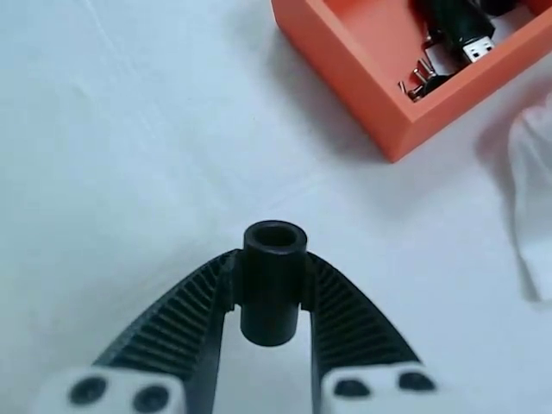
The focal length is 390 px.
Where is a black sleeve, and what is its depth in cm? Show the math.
Position in the image: (274, 289)
Edge pixels: (264, 346), (279, 221)
Size in pixels = sqrt((279 - 264)^2 + (346 - 221)^2) = 126 px
True size: about 4.3 cm
Depth = focal length * true size / size in pixels = 390 * 4.3 / 126 = 13.3 cm
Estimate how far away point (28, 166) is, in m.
0.219
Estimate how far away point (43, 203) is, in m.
0.213
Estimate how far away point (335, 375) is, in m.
0.077
